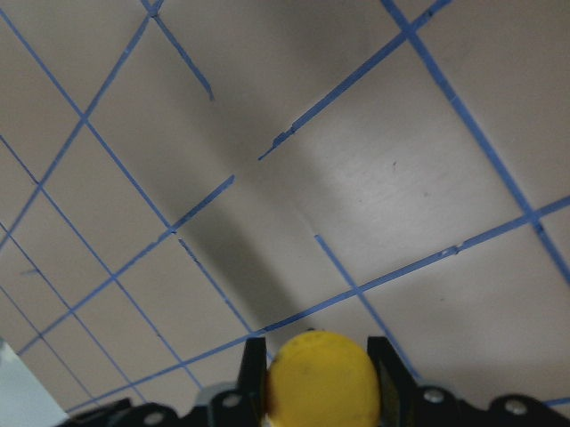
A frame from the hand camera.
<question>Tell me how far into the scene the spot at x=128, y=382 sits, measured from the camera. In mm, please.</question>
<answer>The spot at x=128, y=382 sits 1041 millimeters from the camera.</answer>
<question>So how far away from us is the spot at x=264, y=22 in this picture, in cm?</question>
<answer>The depth of the spot at x=264, y=22 is 49.5 centimeters.</answer>
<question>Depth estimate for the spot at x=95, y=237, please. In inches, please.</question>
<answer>The spot at x=95, y=237 has a depth from the camera of 33.0 inches.</answer>
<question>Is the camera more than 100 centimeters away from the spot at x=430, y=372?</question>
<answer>No</answer>
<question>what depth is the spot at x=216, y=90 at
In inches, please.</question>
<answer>The spot at x=216, y=90 has a depth from the camera of 22.2 inches.</answer>
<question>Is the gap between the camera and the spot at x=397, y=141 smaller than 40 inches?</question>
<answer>Yes</answer>
